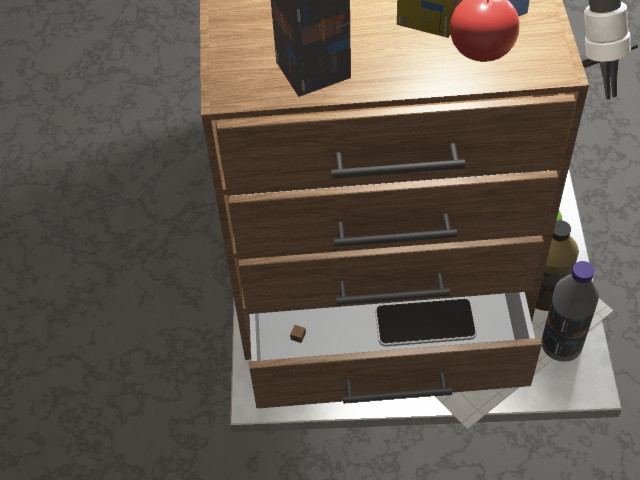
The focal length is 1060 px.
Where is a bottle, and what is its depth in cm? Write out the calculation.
Position in the image: (570, 314)
Edge pixels: (550, 304), (592, 317)
Span in the image = √((592 − 550)² + (317 − 304)²) = 44 px
Physical span ≈ 6.3 cm
Distance from the camera = focal length × physical span ÷ span in the image = 1060 × 6.3 ÷ 44 = 151.8 cm
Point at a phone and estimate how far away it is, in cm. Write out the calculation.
Position in the image: (425, 322)
Edge pixels: (377, 326), (473, 318)
Span in the image = √((473 − 377)² + (326 − 318)²) = 96 px
Physical span ≈ 15.2 cm
Distance from the camera = focal length × physical span ÷ span in the image = 1060 × 15.2 ÷ 96 = 167.8 cm
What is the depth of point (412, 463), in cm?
252.1
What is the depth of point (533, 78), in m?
1.237
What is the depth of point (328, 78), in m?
1.229
